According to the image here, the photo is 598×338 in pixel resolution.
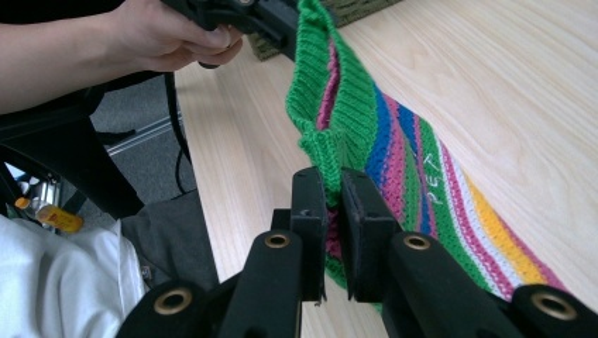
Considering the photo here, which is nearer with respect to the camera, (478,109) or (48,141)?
(478,109)

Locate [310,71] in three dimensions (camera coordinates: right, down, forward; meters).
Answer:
(0.006, -0.044, 0.135)

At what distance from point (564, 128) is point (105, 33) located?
35.4 centimetres

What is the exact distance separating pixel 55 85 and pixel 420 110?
332 millimetres

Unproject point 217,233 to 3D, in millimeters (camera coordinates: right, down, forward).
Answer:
(-67, 53, 257)

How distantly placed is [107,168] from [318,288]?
49.9 centimetres

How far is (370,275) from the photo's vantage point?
7.6 cm

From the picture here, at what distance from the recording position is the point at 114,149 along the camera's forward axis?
134.8 centimetres

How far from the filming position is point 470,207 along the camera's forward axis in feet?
0.68

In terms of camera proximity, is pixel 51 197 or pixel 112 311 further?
pixel 51 197

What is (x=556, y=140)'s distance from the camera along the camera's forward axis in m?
0.23

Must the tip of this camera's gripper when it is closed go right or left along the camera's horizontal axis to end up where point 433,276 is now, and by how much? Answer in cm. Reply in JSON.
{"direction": "right", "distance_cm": 1.7}

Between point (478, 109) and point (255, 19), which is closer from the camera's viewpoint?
point (255, 19)

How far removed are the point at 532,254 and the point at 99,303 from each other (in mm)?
346

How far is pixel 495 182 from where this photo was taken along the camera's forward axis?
0.22 m

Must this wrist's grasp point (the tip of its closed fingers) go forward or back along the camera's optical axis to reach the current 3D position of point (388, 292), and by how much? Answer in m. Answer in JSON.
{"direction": "back", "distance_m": 0.040}

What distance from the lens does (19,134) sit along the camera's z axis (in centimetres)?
34.1

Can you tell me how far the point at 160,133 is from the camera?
4.363 ft

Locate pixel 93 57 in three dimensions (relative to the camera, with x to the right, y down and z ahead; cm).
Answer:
(-16.8, -9.3, 24.9)

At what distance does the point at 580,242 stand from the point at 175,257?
365 millimetres

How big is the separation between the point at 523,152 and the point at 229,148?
249 millimetres

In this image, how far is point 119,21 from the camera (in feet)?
0.70

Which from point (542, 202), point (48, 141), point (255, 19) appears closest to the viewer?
point (255, 19)

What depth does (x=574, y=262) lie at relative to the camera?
18.6 cm

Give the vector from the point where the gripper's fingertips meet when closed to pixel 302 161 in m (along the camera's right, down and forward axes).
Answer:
(-0.005, -0.016, 0.162)

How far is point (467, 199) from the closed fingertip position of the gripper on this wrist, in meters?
0.14

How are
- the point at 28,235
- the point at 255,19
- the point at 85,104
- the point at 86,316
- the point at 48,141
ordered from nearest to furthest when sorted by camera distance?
the point at 255,19, the point at 86,316, the point at 28,235, the point at 85,104, the point at 48,141
